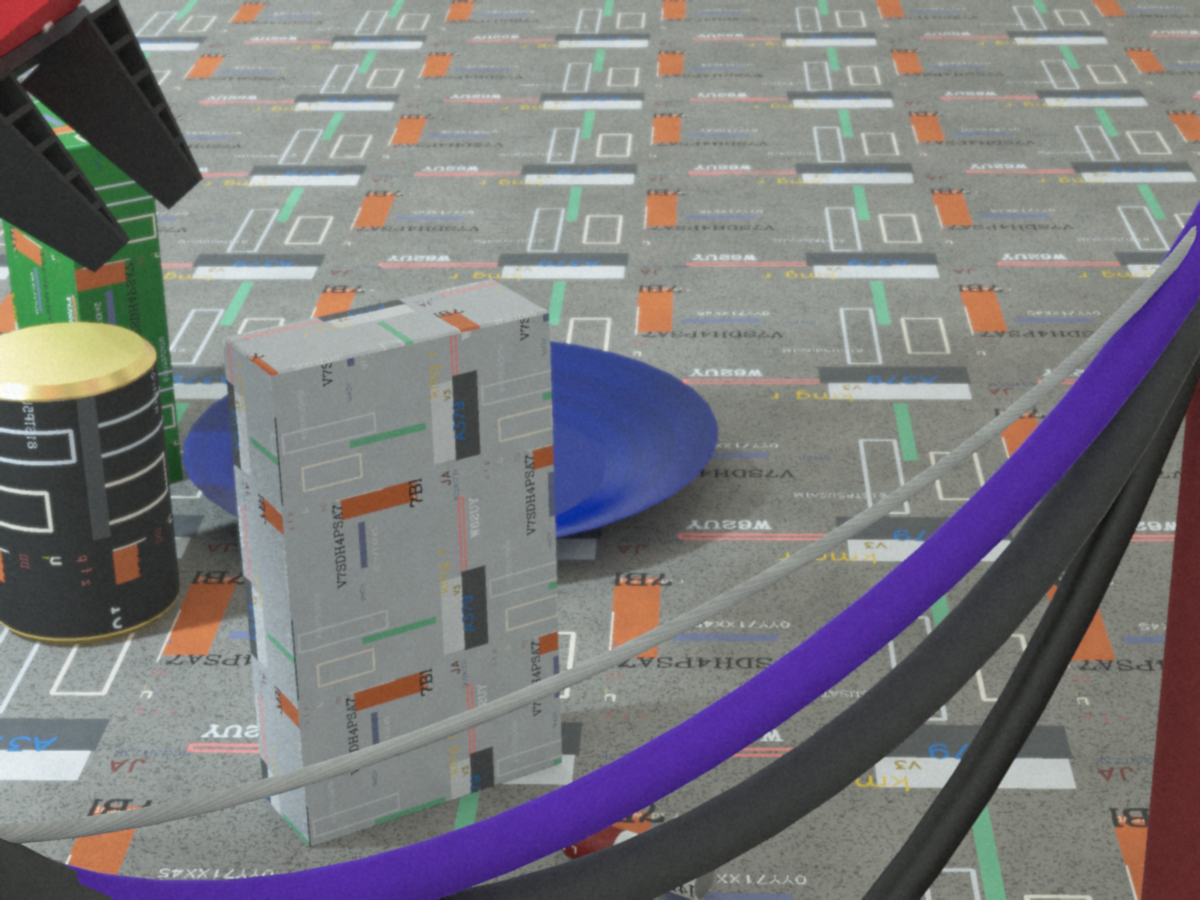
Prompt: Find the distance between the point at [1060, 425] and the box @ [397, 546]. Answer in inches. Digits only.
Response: 13.0

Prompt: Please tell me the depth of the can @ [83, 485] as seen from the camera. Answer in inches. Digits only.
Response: 34.4

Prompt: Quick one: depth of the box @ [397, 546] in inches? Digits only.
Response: 29.4

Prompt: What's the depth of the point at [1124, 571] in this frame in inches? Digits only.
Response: 37.2

